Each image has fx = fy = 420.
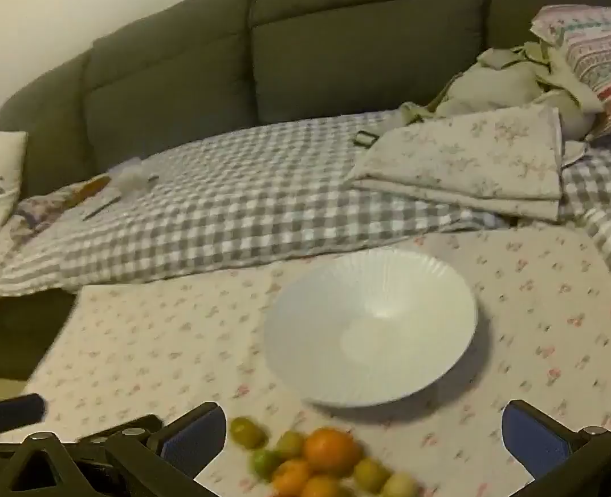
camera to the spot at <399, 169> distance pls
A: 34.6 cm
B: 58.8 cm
B
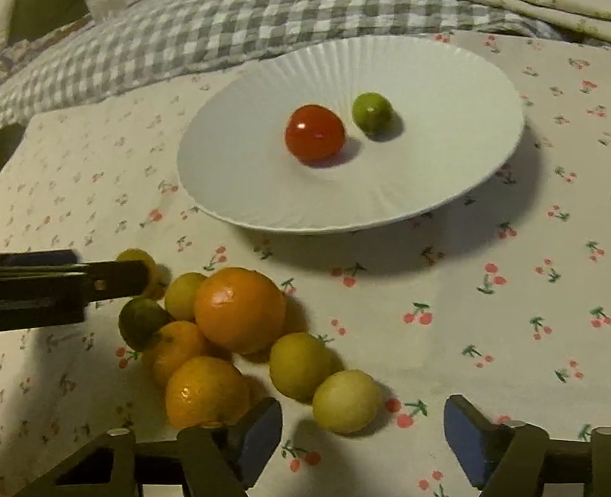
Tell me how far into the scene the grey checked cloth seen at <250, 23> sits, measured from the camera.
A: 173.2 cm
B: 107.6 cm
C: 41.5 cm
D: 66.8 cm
C
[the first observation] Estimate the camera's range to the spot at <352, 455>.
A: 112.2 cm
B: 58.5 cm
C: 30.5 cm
C
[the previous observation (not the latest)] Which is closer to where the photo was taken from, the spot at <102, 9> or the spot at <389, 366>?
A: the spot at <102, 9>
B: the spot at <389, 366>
B
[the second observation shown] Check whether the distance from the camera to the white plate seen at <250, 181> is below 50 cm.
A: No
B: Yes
B
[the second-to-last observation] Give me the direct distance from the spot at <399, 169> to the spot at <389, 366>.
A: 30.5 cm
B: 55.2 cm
A
